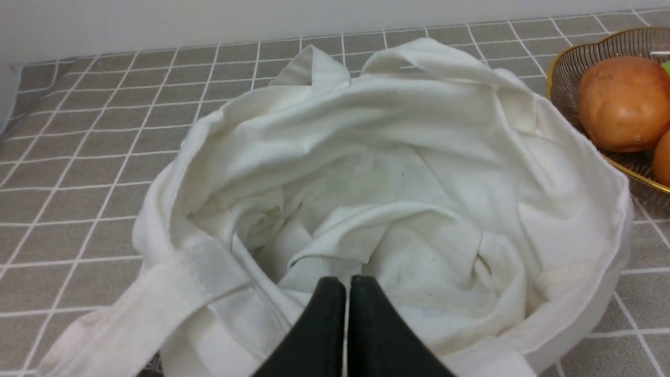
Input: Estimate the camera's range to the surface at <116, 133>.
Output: 44.5 cm.
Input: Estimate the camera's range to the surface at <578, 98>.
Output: 35.9 cm.
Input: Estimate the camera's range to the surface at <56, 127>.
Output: 45.9 cm.
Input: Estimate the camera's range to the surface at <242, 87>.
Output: 49.4 cm.
